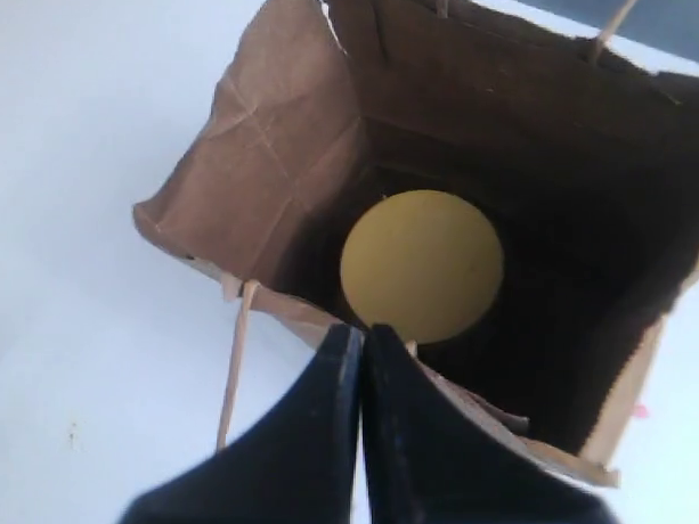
Looking through the camera, the jar seen at column 422, row 283 is about 30.6 cm away.
From where the picture was taken, pixel column 673, row 119 is about 22.2 cm away.
Comparing pixel column 521, row 191 with pixel column 261, row 37, the nearer to the camera is pixel column 261, row 37.
Taking depth into account, pixel column 634, row 376 and the jar seen at column 422, row 283 are 13.0 cm apart.
The vector from pixel column 528, row 188 to pixel column 373, row 217 has a length of 9.5 cm.
The depth of pixel column 528, row 188 is 33.3 cm.
Relative to the camera, pixel column 634, row 376 sits at a depth of 19.2 cm.
